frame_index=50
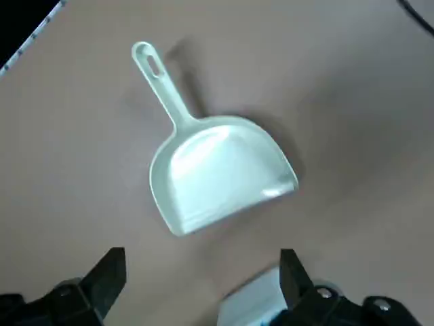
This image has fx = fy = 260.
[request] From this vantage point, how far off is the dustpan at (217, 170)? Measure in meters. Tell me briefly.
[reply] 0.458 metres from the camera.
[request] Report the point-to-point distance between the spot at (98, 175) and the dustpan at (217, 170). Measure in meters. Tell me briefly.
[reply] Just about 0.223 metres.
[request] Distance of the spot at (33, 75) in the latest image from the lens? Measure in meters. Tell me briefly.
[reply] Estimated at 0.468 metres.
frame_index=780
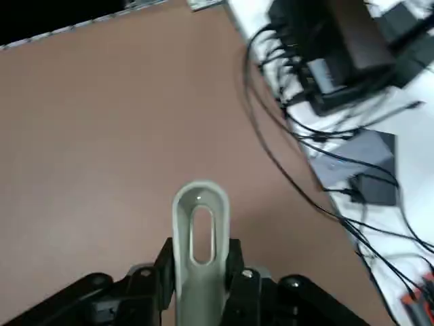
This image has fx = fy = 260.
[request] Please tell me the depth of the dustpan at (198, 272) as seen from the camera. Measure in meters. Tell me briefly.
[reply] Roughly 0.139 metres from the viewpoint.
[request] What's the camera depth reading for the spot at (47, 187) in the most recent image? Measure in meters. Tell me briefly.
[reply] It's 0.439 metres away.
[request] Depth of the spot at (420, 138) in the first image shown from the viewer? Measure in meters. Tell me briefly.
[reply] I'd say 0.412 metres.
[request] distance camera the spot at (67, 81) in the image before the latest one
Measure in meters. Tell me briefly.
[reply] Depth: 0.463 metres.
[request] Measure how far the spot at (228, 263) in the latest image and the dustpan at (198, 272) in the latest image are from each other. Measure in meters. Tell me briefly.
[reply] Around 0.019 metres, point to point.
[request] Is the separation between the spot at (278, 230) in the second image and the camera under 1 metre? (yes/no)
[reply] yes
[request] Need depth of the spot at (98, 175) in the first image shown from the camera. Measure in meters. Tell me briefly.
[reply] Approximately 0.486 metres.
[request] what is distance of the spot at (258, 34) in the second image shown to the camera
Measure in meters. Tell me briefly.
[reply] Looks like 0.535 metres.
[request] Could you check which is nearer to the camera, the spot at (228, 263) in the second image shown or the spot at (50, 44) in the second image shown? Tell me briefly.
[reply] Should be the spot at (228, 263) in the second image shown.
